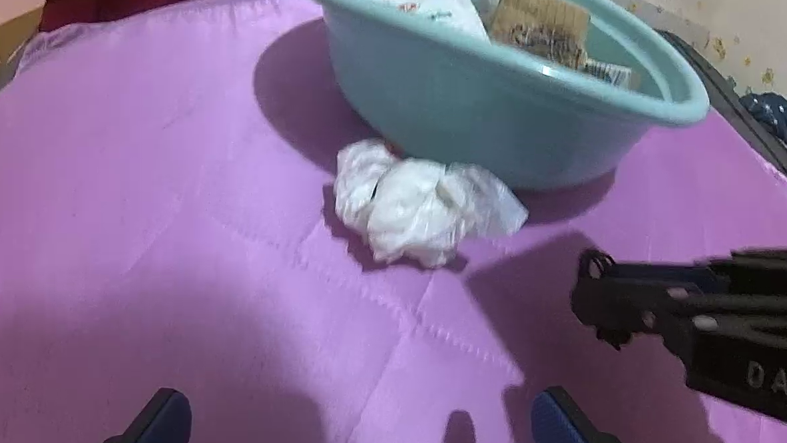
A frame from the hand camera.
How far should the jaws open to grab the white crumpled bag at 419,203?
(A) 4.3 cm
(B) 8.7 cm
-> A
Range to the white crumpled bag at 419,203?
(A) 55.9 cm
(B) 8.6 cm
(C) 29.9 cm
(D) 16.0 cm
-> D
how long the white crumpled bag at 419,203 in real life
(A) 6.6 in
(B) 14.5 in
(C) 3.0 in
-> C
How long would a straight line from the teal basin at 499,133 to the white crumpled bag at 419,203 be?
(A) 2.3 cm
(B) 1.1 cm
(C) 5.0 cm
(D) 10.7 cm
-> C
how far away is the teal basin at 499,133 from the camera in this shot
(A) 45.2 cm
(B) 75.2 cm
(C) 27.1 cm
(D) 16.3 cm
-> D
